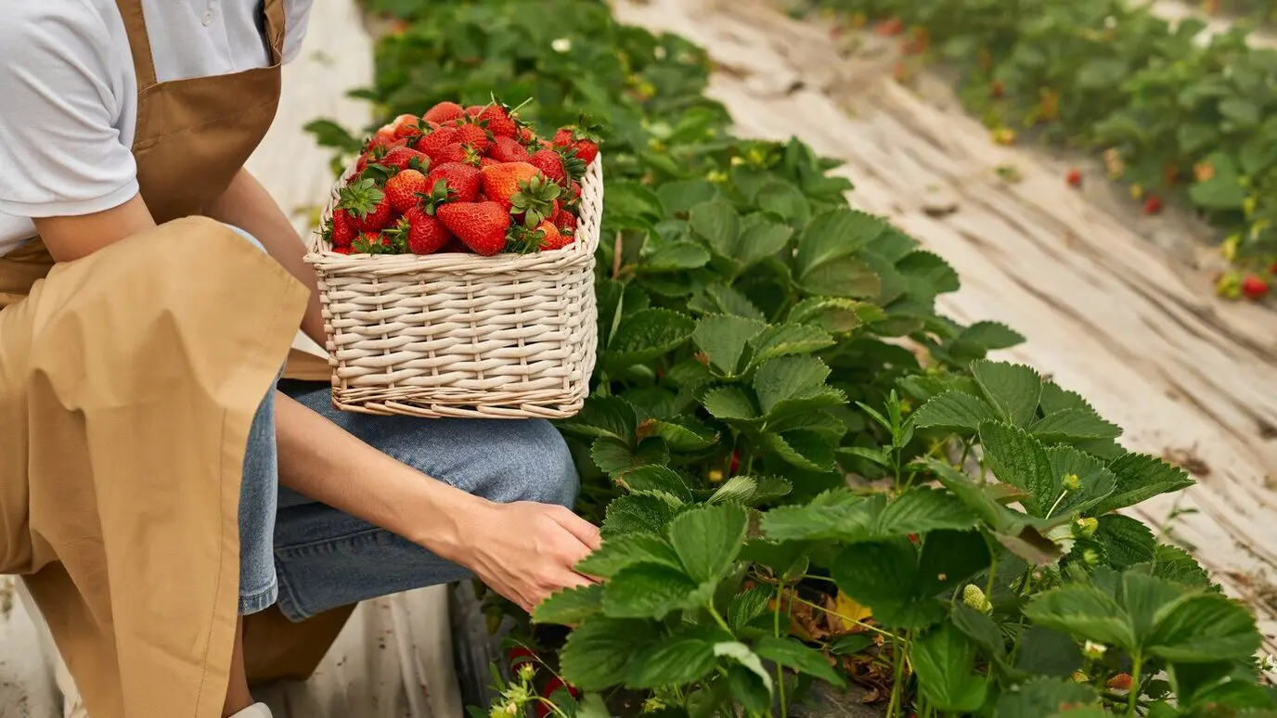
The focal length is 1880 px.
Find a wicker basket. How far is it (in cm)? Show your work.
Pixel: (462, 326)
Endpoints: (329, 339), (595, 314)
Span in pixels = sqrt((595 - 329)**2 + (339 - 314)**2) = 267 px
Real span ~ 22.5 cm
Depth = focal length * real span / span in pixels = 1880 * 22.5 / 267 = 158.4 cm
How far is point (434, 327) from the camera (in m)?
1.575
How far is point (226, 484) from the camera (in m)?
1.445
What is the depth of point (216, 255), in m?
1.476
